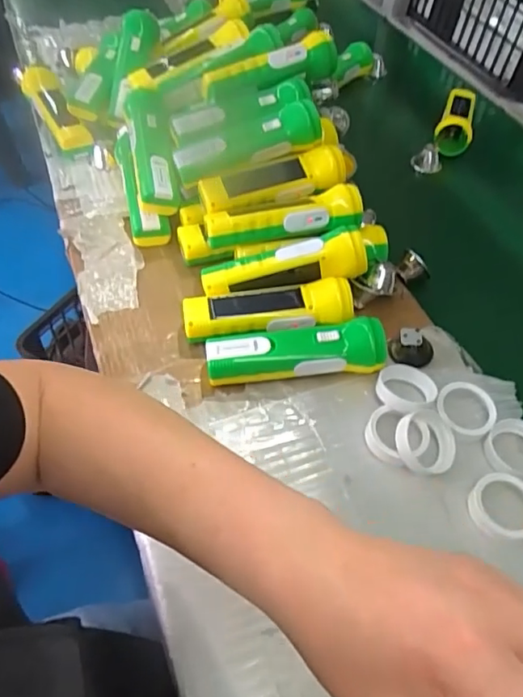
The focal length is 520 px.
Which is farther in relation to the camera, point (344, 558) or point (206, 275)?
point (206, 275)

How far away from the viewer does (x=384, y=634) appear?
0.195 metres

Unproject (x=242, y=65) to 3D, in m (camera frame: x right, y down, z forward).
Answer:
(-0.022, -0.320, 0.590)

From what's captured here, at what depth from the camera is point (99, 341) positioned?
50.8cm

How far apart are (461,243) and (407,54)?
0.426 m

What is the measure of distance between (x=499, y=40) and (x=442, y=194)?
10.86 inches

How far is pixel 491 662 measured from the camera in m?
0.178

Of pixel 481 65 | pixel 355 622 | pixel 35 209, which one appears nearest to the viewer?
pixel 355 622

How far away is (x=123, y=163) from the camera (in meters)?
0.627

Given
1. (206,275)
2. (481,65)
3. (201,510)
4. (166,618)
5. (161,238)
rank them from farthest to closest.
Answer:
(481,65) > (161,238) > (206,275) > (166,618) > (201,510)

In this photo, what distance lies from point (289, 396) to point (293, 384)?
13 mm

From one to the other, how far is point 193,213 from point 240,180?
65 mm

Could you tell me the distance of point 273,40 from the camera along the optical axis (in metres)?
0.642

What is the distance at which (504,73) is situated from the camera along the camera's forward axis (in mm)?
931

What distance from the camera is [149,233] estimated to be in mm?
577

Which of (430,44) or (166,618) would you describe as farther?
(430,44)

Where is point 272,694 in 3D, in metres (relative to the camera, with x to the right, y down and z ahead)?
(0.007, 0.221, 0.333)

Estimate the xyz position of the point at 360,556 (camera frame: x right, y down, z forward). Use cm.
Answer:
(4.2, 8.9, 22.2)

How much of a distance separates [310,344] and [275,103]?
0.302 metres

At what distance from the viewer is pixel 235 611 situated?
1.184ft

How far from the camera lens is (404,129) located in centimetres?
113.1

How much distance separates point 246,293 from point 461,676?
38.5 cm

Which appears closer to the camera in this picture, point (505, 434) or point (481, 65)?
point (505, 434)
